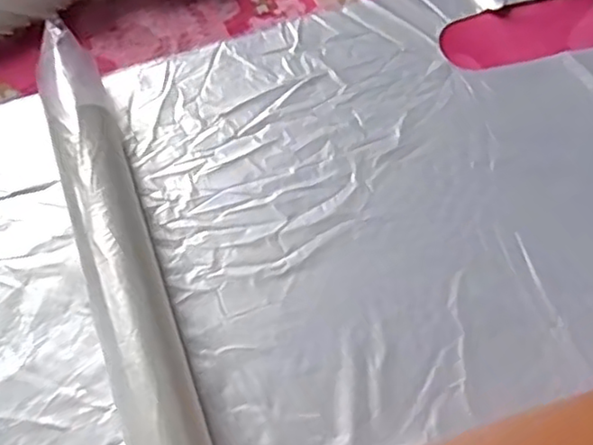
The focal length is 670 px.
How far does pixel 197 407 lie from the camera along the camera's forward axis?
34.6cm

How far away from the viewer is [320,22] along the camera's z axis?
0.470 meters

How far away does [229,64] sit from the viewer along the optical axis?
0.452m

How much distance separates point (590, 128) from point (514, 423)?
0.247 m

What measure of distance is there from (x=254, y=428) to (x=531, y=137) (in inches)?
9.95

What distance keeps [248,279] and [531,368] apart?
165 millimetres

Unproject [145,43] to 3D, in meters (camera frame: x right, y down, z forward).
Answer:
(-0.106, -0.126, 0.457)

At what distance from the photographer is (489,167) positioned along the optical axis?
43.4 centimetres

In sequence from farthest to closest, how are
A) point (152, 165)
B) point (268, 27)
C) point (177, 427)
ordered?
point (268, 27), point (152, 165), point (177, 427)

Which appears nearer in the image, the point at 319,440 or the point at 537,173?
the point at 319,440

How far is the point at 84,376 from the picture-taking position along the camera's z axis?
373 mm

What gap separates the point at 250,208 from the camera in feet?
1.362

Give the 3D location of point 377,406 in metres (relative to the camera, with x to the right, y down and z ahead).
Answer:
(0.043, 0.099, 0.373)

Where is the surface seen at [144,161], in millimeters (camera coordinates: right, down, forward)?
(-97, -39, 422)

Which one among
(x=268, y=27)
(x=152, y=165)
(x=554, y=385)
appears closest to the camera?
(x=554, y=385)

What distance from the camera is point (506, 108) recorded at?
1.474 ft

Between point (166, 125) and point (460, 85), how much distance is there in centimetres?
20.1

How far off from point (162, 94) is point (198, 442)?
22.4 centimetres

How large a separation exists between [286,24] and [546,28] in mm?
189

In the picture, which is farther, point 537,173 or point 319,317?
point 537,173

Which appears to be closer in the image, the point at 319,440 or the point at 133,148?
the point at 319,440

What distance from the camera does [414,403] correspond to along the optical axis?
0.375 metres

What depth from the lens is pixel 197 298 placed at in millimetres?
391
